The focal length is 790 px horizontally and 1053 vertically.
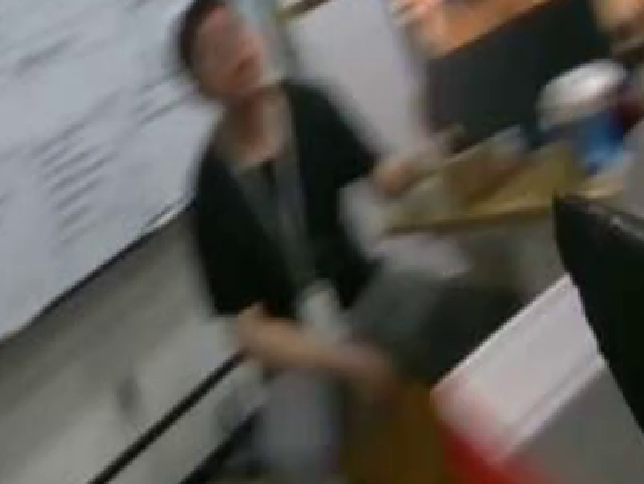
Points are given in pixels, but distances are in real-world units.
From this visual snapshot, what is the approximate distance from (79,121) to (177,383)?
2.724 ft

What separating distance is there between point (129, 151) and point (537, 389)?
2.319 meters

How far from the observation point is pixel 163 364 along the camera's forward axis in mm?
2804

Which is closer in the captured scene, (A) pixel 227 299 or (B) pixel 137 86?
(A) pixel 227 299

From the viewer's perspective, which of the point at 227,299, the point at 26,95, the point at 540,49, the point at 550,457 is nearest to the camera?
the point at 550,457

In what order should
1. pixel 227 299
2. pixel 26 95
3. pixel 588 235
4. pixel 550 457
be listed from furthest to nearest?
pixel 26 95 > pixel 227 299 > pixel 550 457 > pixel 588 235

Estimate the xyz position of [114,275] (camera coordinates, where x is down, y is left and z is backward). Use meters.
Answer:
(0.093, 0.730, -2.686)

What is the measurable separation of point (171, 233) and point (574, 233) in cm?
276.1

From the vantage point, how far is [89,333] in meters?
2.622

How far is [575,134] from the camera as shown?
139.4 centimetres

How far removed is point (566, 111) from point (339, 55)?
175.1 cm

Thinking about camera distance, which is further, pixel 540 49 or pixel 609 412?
pixel 540 49

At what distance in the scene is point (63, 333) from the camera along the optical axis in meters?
2.564

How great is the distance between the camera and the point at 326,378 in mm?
1665

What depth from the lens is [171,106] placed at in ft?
8.664

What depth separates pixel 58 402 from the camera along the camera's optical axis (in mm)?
2554

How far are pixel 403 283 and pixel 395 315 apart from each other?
0.228 ft

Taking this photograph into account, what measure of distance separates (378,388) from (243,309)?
0.328 m

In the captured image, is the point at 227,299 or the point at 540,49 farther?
the point at 227,299

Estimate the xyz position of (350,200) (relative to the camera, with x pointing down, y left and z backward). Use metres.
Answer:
(-0.074, -0.059, -1.880)

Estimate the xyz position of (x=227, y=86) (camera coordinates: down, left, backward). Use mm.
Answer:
(-265, 218, -1763)

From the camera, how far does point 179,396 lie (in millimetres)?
2840

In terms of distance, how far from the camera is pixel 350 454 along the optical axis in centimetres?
166.8
